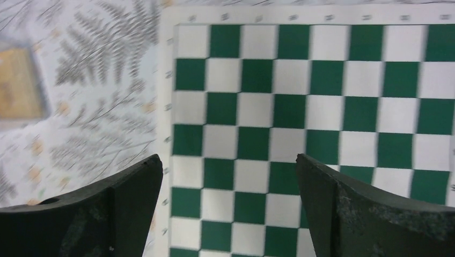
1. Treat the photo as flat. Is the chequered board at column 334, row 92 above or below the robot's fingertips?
above
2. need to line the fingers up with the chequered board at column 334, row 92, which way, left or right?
right
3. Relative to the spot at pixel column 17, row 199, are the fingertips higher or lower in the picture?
higher
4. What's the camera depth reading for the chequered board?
approx. 244 millimetres
